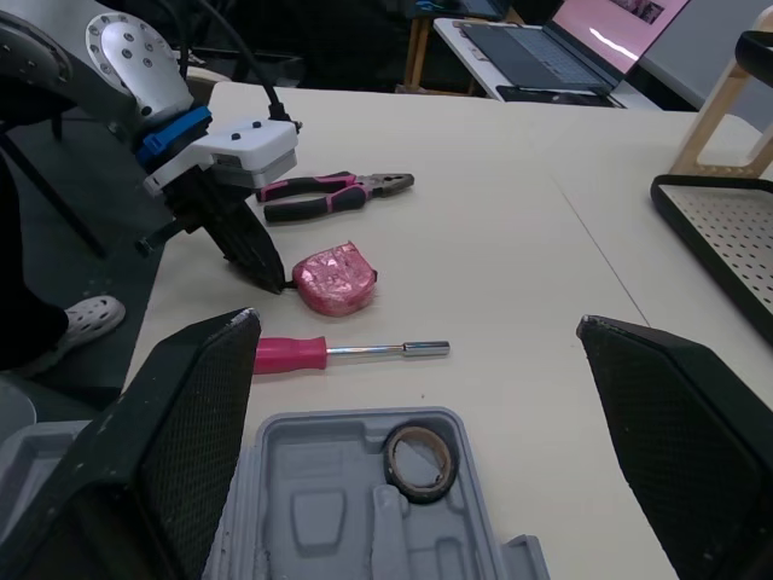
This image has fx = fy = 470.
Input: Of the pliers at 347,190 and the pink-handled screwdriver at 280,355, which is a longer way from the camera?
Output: pliers
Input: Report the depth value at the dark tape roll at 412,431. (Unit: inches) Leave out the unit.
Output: 10.9
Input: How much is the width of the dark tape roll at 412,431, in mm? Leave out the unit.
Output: 43
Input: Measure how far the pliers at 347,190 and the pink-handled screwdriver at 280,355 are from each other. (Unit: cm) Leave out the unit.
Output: 19.4
